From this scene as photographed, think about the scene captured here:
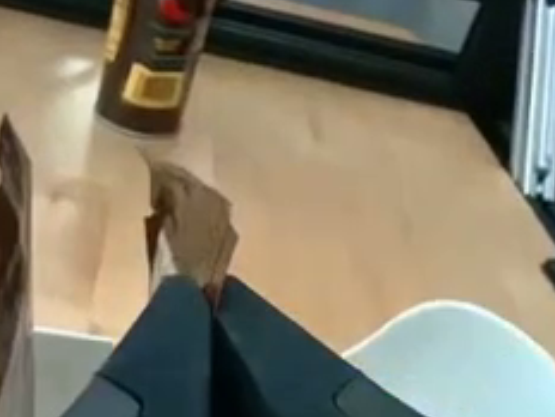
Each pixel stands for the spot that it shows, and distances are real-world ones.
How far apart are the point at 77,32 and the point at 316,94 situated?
164mm

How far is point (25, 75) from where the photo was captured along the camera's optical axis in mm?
425

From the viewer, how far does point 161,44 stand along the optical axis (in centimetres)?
38.0

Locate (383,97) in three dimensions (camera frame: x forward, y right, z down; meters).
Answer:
(0.557, 0.070, -0.077)

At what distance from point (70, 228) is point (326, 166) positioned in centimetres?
16.8

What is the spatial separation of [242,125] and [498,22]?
0.666 feet

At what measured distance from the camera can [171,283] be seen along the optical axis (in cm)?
10.0

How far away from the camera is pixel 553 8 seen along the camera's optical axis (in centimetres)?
52.2

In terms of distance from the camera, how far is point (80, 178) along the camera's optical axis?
35.2 cm

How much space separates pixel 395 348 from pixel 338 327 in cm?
11.3

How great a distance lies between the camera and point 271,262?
344 millimetres

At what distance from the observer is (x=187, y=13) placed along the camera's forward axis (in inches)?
14.79

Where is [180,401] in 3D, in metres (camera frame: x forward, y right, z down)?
(0.069, -0.009, 0.017)

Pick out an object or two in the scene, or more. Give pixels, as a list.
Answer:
- brown-orange packet [187, 233]

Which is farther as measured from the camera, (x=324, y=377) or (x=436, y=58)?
(x=436, y=58)

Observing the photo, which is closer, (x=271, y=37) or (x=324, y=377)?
(x=324, y=377)

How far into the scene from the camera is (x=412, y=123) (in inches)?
20.94

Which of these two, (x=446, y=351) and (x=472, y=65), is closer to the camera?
(x=446, y=351)
